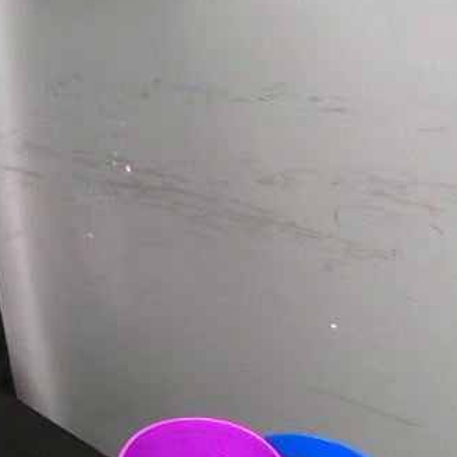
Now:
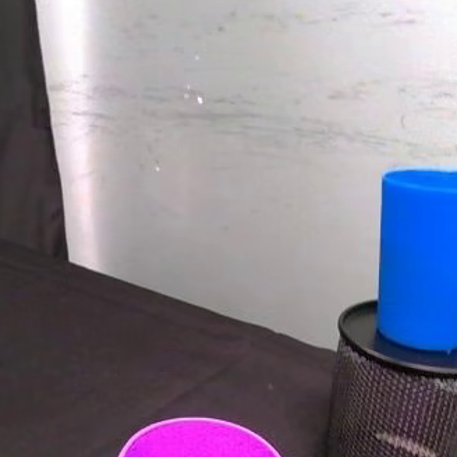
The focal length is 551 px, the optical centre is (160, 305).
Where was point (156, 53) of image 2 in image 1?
[82, 115]
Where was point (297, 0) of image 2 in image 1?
[222, 74]
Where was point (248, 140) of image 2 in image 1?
[179, 216]
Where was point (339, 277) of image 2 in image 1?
[276, 371]
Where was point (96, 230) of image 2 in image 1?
[35, 290]
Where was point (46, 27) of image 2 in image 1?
out of view
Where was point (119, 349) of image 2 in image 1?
out of view
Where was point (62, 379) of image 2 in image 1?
out of view
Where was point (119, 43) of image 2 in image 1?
[44, 100]
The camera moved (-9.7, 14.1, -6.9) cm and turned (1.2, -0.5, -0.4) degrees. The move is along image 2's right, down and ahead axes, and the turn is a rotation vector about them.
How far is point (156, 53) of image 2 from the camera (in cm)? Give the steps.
Same point in image 1: (82, 115)
Lens distortion: small
Corrected for the turn = (82, 115) rotated by (-1.2, 0.5, 0.4) degrees = (89, 128)
Parallax in y = 128 - 53 = 75 px
Pixels from centre = 128 - 305 = -177 px
Depth = (focal length * move down - pixels from centre * move ahead) / parallax = (551 * 14.1 - (-177) * (-6.9)) / 75 = (7769.1 - 1221.3) / 75 = 6547.8 / 75 = 87.3 cm
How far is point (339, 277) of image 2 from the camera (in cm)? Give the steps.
Same point in image 1: (276, 371)
Lens distortion: small
Corrected for the turn = (276, 371) rotated by (-1.2, 0.5, 0.4) degrees = (281, 384)
Parallax in y = 384 - 277 = 107 px
Pixels from centre = 384 - 305 = 79 px
Depth = (focal length * move down - pixels from centre * move ahead) / parallax = (551 * 14.1 - 79 * (-6.9)) / 107 = (7769.1 - (-545.1)) / 107 = 8314.2 / 107 = 77.7 cm
